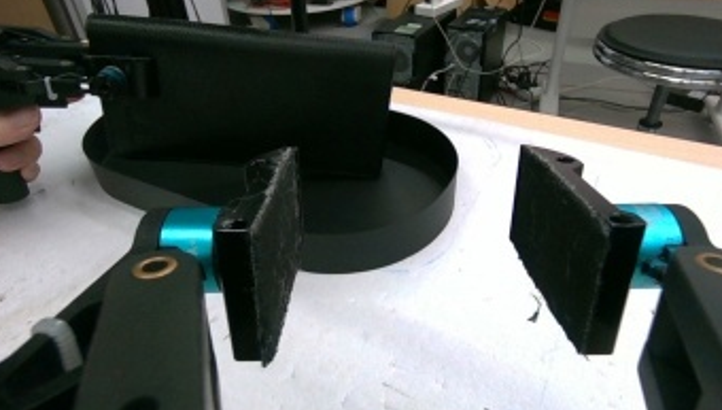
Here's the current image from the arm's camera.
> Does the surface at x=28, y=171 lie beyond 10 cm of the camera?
yes
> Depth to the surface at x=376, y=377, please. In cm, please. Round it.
21
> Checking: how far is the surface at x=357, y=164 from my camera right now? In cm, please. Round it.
33
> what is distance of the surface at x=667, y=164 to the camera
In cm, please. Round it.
33
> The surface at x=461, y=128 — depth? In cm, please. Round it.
39
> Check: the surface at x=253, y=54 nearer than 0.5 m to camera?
yes
